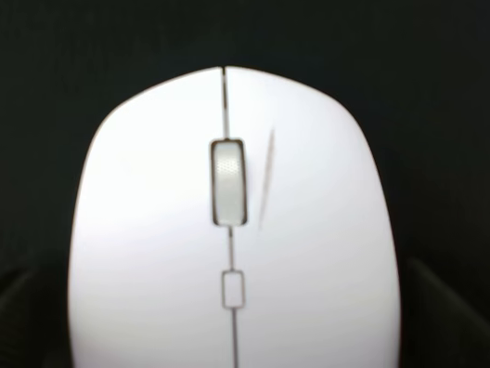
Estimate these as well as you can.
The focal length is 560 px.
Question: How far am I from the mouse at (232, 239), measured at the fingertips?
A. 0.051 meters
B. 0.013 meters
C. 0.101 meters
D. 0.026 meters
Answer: D.

